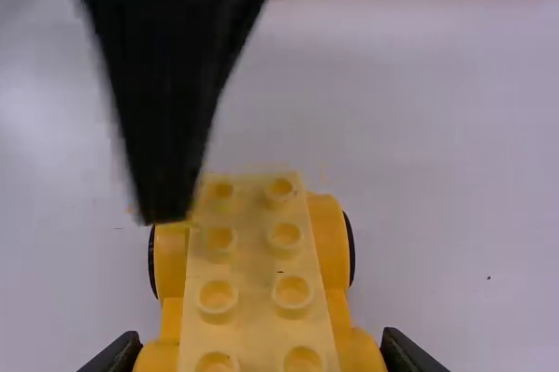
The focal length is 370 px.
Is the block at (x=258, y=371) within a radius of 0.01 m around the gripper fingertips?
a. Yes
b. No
b
